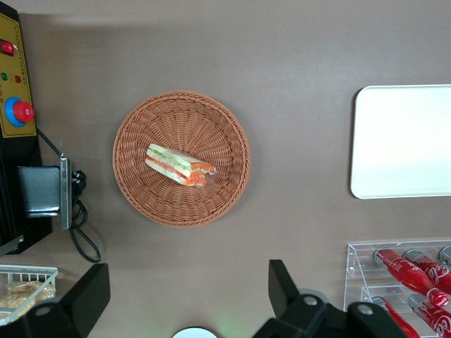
hey, in this photo is the sandwich on the left or right side of the cream tray @ [405, 141]?
=> left
To put the red button where the sandwich is, should it go right or left in the photo?
=> right
Find the round reddish-brown basket @ [141, 134] in the image. Is the cream tray @ [405, 141] to the right or left of it?
=> right
Which vertical direction in the frame gets the red button over to the sandwich?
=> down
